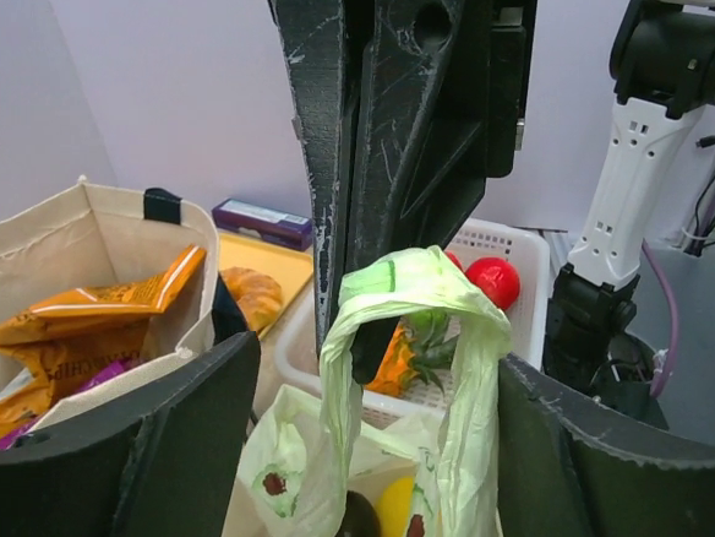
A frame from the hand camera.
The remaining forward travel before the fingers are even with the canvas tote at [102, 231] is twenty-seven centimetres.
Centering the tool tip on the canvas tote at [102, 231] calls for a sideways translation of twenty-eight centimetres to the left.
